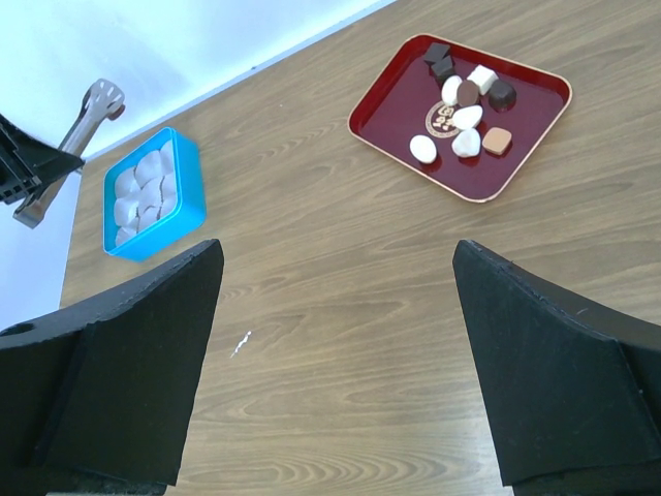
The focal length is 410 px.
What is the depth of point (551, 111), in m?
0.415
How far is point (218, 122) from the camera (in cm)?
66.8
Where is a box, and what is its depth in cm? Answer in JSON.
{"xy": [194, 190], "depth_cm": 60.8}
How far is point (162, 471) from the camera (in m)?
0.109
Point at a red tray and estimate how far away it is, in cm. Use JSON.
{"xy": [392, 128], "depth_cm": 50.1}
